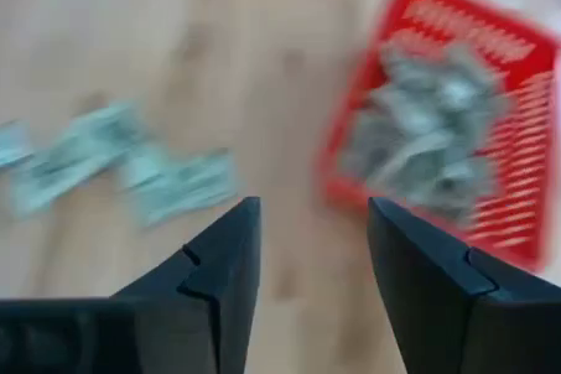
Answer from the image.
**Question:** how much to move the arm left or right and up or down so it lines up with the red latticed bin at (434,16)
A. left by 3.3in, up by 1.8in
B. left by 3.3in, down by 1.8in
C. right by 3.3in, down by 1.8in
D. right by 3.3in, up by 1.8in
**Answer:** D

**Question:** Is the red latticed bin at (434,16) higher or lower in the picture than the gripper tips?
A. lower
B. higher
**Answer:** B

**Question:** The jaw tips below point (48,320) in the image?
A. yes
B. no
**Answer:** B

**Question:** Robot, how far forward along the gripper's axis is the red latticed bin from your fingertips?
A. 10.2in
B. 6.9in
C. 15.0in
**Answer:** B

